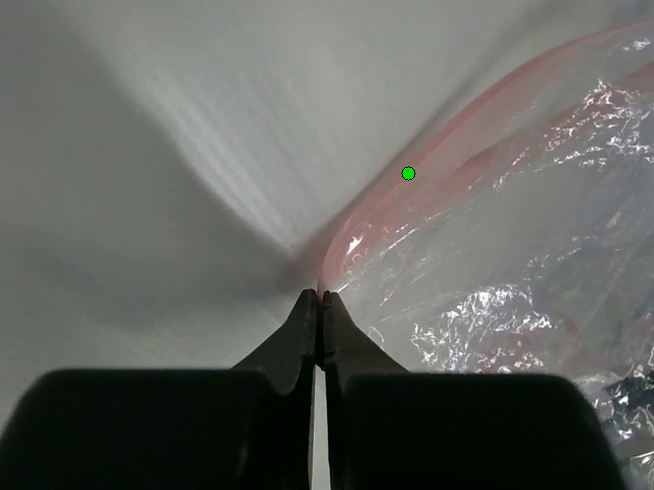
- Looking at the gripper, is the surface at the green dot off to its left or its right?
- Right.
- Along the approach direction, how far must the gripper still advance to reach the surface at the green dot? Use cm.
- 4cm.
